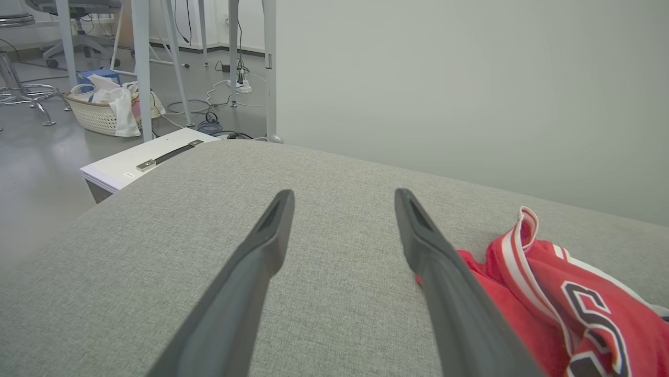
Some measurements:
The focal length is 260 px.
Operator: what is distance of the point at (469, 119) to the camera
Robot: The camera is 56.0 centimeters from the point at (469, 119).
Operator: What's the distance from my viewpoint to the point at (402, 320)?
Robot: 20.0 centimeters, roughly.
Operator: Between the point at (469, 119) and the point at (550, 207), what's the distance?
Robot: It comes to 25.7 centimeters.
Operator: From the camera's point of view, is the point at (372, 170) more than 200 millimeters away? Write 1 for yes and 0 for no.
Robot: 1
